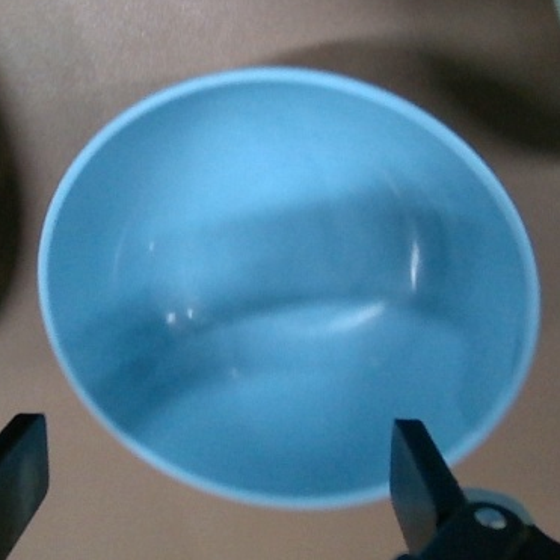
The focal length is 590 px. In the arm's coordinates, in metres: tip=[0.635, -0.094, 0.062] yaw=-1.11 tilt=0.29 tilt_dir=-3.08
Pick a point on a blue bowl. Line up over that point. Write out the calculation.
Blue bowl: pixel (289, 284)
Going straight down, the gripper lands at: (243, 355)
Offset right in the image: about 0.015 m
Offset up in the image: about 0.024 m
Image right, in the arm's axes = (cos(yaw), sin(yaw)) = (cos(-1.11), sin(-1.11)) = (0.445, -0.896)
Image up, in the arm's axes = (-sin(yaw), cos(yaw)) = (0.896, 0.445)
Move = offset right * image right + offset up * image up = 0.015 * (0.445, -0.896) + 0.024 * (0.896, 0.445) = (0.028, -0.003) m
Target = tip + move = (0.635, -0.094) + (0.028, -0.003) = (0.663, -0.097) m
Distance to move = sqrt(0.028^2 + (-0.003)^2) = 0.028 m
Lined up already (within 0.02 m)? 0.028 >= 0.02, so no
